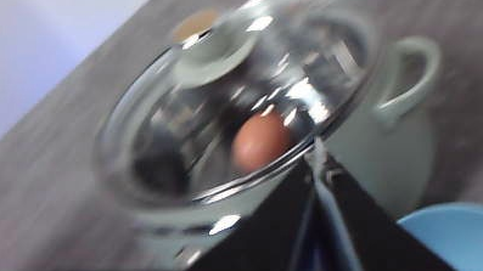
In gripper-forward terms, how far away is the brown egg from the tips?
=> 27.2 cm
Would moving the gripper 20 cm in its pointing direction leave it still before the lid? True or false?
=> true
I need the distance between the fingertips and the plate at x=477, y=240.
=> 24.7 cm
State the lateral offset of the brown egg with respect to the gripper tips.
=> left by 4.5 cm
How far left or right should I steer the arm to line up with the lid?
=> left by 7.5 cm
